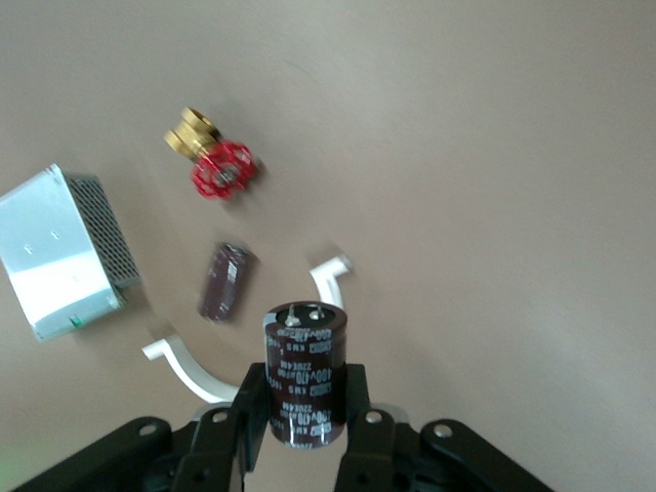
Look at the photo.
I need to know which is nearer the camera, the dark cylinder or the capacitor.
The capacitor
Let me know the depth of the red valve.
11.8 inches
What width must the gripper clear to close on the dark cylinder?
1.3 inches
Give the true size of the capacitor along its longest axis.
2.1 inches
Figure out the length of the dark cylinder.
2.6 inches
What's the minimum gripper opening that fits around the capacitor?
1.1 inches
